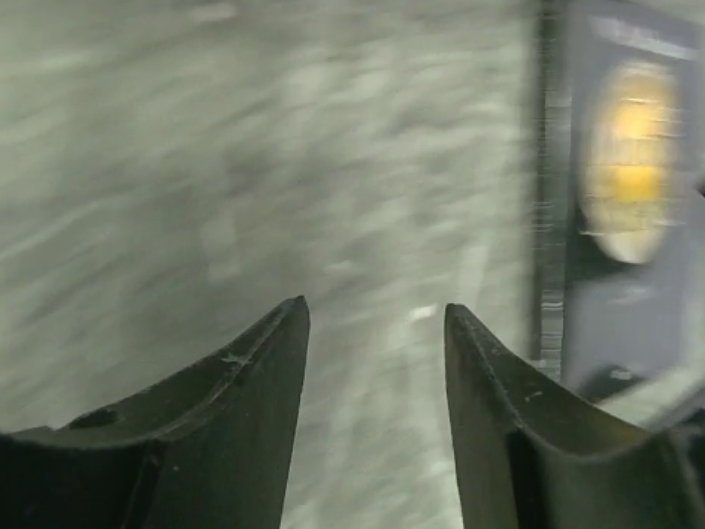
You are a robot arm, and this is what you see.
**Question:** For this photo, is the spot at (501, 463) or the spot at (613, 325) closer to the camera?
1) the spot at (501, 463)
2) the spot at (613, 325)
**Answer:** 1) the spot at (501, 463)

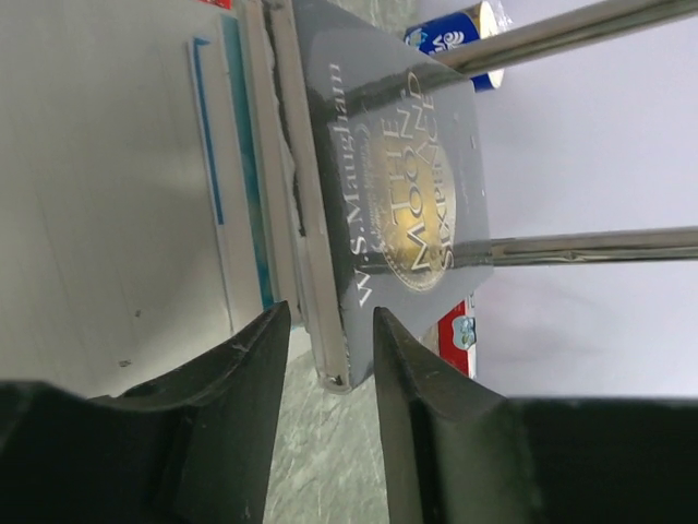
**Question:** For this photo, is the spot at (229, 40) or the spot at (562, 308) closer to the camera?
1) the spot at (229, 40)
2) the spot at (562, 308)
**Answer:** 1) the spot at (229, 40)

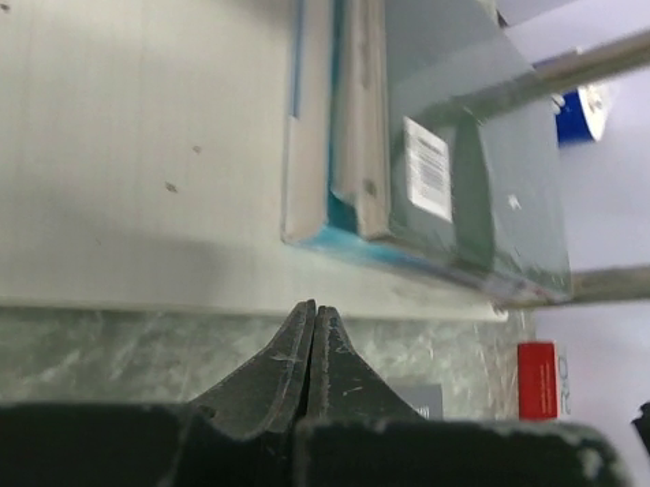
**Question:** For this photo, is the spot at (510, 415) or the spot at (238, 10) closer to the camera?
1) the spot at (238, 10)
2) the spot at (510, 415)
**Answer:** 1) the spot at (238, 10)

